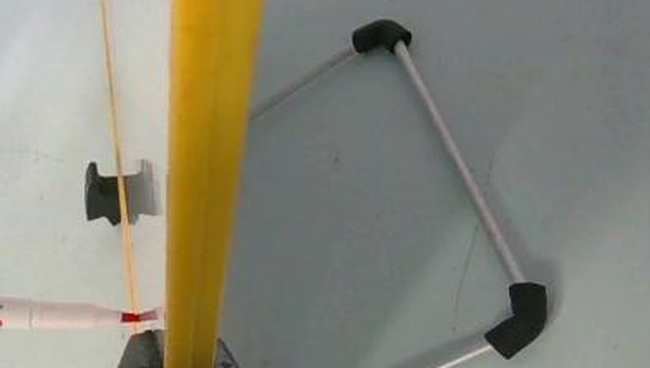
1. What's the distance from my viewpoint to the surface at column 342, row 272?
28 cm.
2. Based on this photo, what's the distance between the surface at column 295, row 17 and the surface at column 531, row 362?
20 cm.
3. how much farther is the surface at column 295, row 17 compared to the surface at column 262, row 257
6 cm.
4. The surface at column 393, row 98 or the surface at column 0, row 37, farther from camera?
The surface at column 0, row 37.
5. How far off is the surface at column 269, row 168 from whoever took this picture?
32 cm.
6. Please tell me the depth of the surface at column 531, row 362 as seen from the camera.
23 cm.
